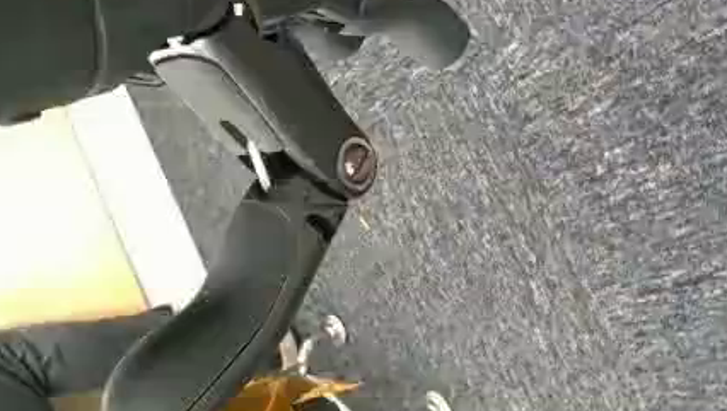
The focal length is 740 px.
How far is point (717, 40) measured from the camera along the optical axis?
0.416 m

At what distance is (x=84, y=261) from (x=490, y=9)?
2.040ft

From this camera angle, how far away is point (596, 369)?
1.835 ft

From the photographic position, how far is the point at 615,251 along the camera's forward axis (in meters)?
0.511

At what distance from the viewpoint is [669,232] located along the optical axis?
18.78 inches

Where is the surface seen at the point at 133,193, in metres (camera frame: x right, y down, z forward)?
(-0.274, -0.014, 0.872)

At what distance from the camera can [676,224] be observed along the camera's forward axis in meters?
0.471

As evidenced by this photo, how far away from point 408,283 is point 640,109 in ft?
0.933

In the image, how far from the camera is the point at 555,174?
0.523 metres

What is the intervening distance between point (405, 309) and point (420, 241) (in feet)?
0.279

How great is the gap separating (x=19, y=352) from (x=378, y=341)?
421mm

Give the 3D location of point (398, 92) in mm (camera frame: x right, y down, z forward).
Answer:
(27, -90, 602)

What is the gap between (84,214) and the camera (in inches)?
35.20

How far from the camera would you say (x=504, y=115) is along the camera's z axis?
535mm

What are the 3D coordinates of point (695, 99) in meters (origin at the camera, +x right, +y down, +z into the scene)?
(0.193, -0.061, 0.436)

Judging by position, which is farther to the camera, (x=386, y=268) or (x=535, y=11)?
(x=386, y=268)

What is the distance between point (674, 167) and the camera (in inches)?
18.10

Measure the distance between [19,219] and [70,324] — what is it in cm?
13.9

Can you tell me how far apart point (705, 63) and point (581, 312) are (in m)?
0.207
